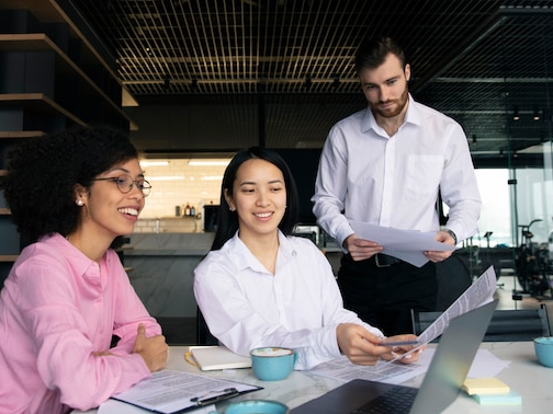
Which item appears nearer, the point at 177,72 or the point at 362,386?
the point at 362,386

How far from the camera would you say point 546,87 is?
463 cm

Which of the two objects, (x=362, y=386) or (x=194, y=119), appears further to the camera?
(x=194, y=119)

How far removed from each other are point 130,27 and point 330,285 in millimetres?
4614

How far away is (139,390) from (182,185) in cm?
899

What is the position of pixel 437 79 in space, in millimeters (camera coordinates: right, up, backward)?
(2122, 1691, -6997)

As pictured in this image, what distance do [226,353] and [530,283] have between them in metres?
4.01

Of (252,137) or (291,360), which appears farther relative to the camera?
(252,137)

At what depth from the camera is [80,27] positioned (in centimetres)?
509

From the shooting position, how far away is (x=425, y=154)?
2239 mm

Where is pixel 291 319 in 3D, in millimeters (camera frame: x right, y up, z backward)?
(47, -360, -1660)

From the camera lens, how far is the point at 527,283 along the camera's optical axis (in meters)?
4.65

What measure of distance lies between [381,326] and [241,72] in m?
5.35

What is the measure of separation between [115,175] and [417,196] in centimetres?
132

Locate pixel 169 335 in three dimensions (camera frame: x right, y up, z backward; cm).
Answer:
(-112, -135, -536)

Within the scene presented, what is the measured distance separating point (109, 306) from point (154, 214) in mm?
8725

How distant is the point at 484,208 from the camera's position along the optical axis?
5.69 metres

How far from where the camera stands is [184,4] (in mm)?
4945

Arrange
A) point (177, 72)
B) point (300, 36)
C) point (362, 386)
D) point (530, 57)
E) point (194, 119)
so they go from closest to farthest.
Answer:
point (362, 386)
point (530, 57)
point (300, 36)
point (177, 72)
point (194, 119)

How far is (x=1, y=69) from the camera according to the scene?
3.71 meters

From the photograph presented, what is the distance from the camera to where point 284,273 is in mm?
1701

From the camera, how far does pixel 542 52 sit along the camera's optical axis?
483 centimetres

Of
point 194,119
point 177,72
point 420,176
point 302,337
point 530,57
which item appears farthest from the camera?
point 194,119
